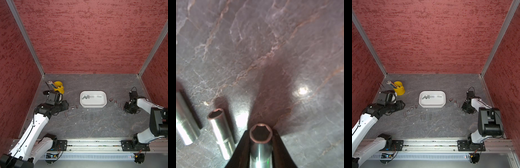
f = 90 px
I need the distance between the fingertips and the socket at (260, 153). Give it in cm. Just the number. 1.9
